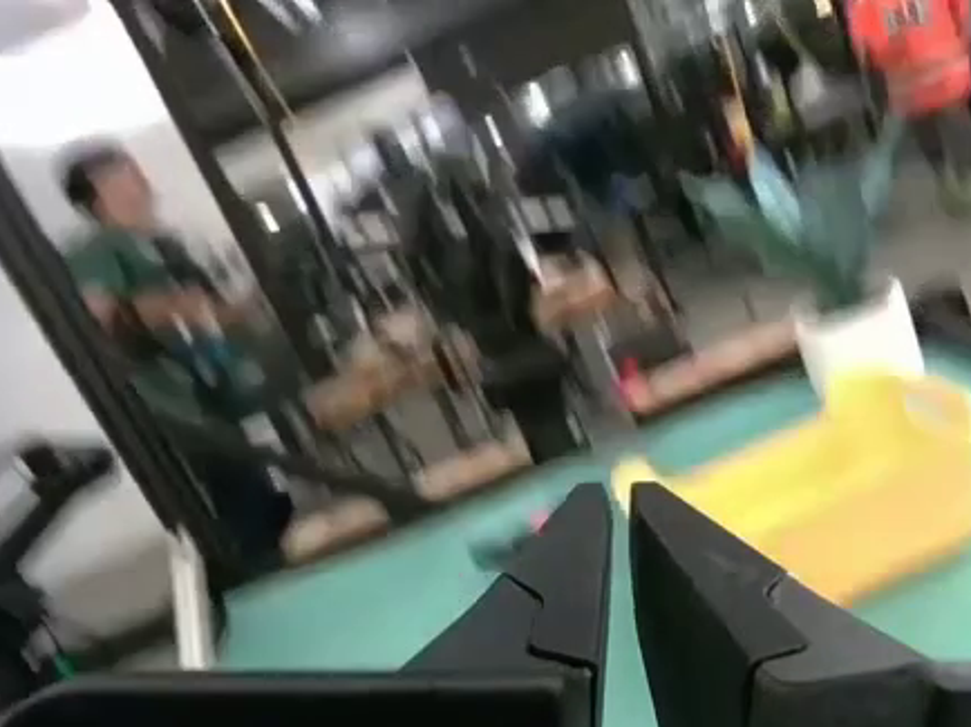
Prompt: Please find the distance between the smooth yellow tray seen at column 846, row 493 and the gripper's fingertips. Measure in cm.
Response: 30.5 centimeters

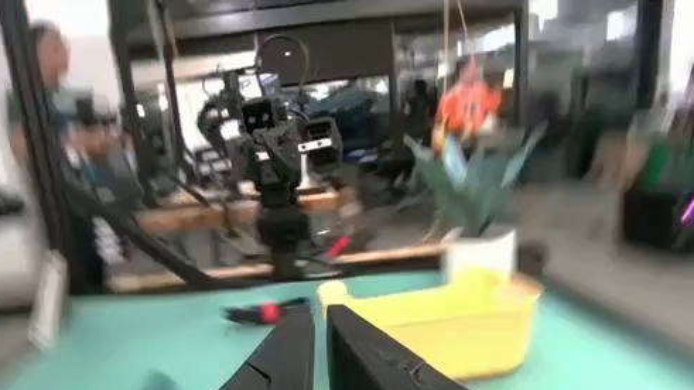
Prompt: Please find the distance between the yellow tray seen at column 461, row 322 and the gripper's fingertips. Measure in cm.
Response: 35.0 centimeters

